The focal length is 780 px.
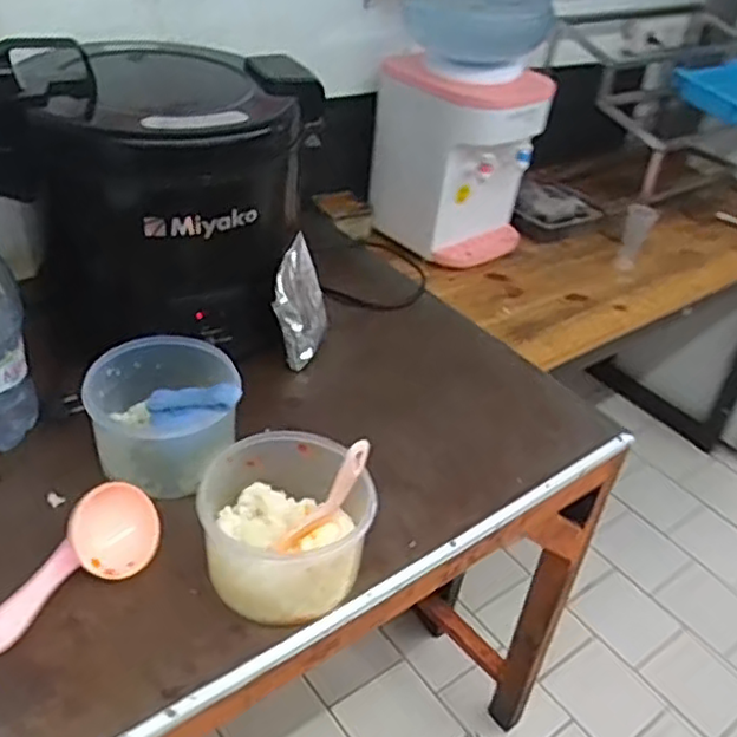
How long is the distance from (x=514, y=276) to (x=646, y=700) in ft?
3.103

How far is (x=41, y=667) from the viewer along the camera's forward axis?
732 mm

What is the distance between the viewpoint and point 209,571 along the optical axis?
812mm

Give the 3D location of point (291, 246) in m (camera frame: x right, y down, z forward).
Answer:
(-0.112, -0.177, 1.126)

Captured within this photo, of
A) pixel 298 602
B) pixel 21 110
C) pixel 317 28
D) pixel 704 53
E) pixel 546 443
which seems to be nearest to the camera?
pixel 298 602

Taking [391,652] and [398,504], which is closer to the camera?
[398,504]

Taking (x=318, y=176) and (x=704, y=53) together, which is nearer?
(x=318, y=176)

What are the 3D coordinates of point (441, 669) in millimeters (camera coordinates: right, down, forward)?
(155, 642, 1657)

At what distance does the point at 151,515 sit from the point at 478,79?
1.056 metres

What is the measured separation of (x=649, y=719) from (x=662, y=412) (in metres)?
0.988

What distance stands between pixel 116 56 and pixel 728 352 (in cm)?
176.4

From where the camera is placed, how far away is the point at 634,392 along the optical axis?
2.381 meters

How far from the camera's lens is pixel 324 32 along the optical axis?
145.6 centimetres

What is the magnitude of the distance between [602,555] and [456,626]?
49.2cm

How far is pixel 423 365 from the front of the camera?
1.159 metres

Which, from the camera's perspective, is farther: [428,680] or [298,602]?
[428,680]

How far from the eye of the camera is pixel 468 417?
1.076 meters

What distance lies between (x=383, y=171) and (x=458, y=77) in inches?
9.34

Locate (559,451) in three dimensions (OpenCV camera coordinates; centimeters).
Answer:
(25.4, 11.1, 103.5)

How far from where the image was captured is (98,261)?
105.0 centimetres

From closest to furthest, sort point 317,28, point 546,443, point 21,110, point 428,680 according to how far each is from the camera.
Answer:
1. point 21,110
2. point 546,443
3. point 317,28
4. point 428,680

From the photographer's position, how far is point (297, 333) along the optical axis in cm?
111.1

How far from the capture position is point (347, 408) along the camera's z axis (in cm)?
109.1
